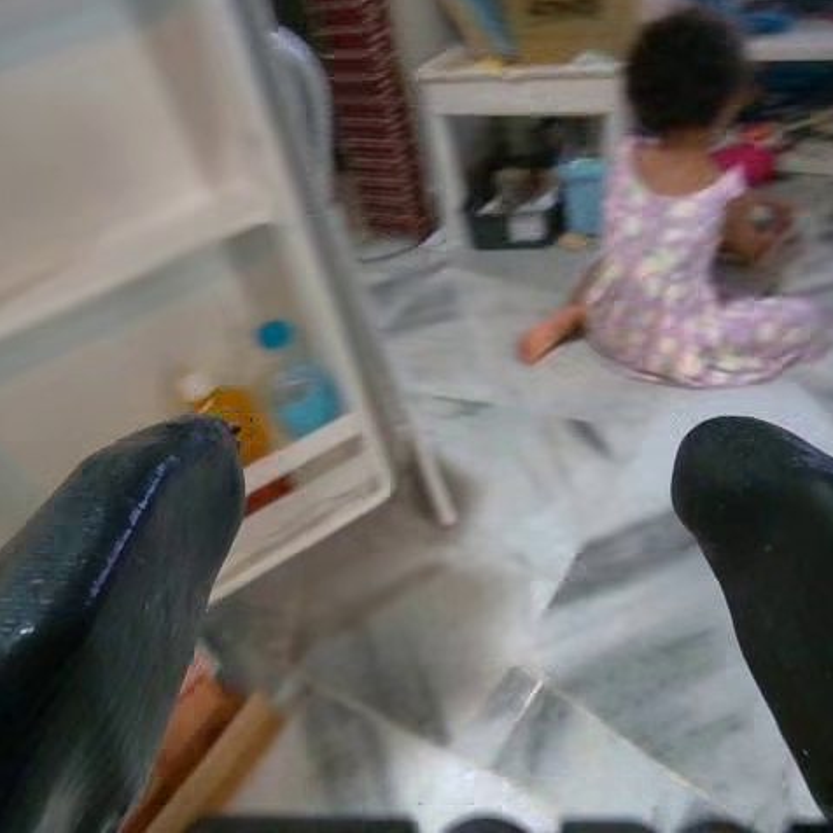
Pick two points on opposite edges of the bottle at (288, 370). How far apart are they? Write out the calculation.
Real size ≈ 11.2 cm
Opposite edges: (265, 324), (317, 427)
Size in pixels = √((317 - 265)² + (427 - 324)²) = 115 px
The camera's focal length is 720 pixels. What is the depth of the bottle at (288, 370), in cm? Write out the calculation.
Depth = focal length · real size / size in pixels = 720 · 11.2 / 115 = 70.1 cm
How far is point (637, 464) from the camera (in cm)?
111.6
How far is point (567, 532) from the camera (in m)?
1.04
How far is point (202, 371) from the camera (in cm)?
66.5
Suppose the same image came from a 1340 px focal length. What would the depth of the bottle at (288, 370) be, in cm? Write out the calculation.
Depth = focal length · real size / size in pixels = 1340 · 11.2 / 115 = 130.5 cm
